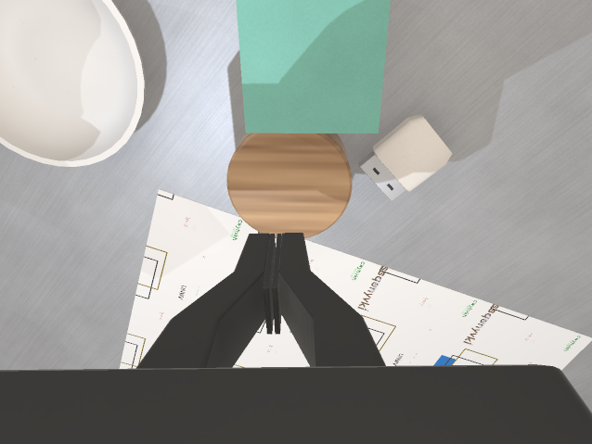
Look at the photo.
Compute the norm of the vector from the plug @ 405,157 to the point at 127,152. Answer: Somewhere around 5.9 inches.
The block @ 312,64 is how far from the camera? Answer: Maybe 5.5 inches.
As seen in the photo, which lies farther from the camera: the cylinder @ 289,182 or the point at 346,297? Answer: The point at 346,297 is farther.
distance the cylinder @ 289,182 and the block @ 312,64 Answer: Close to 2.4 inches.
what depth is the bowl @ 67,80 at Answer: 7.6 inches from the camera.
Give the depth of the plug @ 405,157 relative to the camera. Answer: Roughly 7.8 inches.
